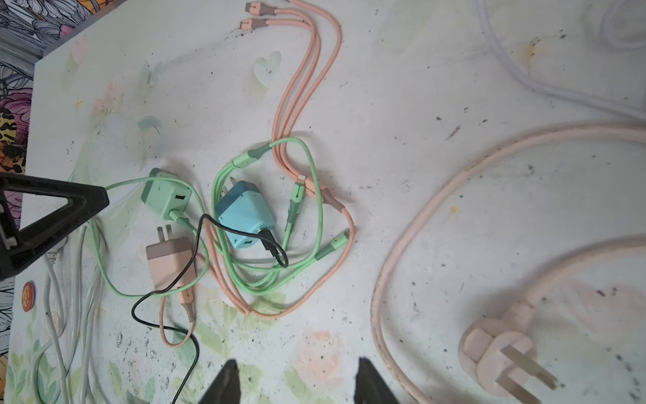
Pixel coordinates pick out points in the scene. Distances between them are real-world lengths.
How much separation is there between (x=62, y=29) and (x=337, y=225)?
685mm

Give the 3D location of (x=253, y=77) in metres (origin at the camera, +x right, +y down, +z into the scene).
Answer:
(-0.073, -0.119, 0.279)

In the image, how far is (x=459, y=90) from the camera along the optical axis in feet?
0.67

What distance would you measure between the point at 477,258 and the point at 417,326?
0.192 feet

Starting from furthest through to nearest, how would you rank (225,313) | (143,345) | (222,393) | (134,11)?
(134,11) → (143,345) → (225,313) → (222,393)

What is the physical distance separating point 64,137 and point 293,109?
0.46 m

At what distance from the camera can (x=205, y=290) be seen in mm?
271

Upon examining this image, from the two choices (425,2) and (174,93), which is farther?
(174,93)

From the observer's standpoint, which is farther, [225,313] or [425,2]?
[225,313]

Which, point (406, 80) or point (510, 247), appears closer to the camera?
point (510, 247)

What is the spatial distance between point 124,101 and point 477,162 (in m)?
0.44

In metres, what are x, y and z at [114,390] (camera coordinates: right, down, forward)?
(-0.271, 0.230, 0.311)

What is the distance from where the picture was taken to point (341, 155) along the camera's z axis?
23.1 cm

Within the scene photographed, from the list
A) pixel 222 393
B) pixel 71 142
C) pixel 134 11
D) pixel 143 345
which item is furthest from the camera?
pixel 71 142

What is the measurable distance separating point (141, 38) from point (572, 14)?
1.499ft

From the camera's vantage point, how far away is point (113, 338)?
0.32m

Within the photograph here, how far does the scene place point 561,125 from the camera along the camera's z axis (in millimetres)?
179

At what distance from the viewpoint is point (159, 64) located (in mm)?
346

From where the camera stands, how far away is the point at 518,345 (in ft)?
0.50

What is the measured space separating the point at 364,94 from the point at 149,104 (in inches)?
11.49

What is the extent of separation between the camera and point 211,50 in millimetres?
309

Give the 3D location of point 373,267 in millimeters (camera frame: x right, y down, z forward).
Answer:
(37, 48, 209)

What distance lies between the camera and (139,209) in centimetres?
33.0
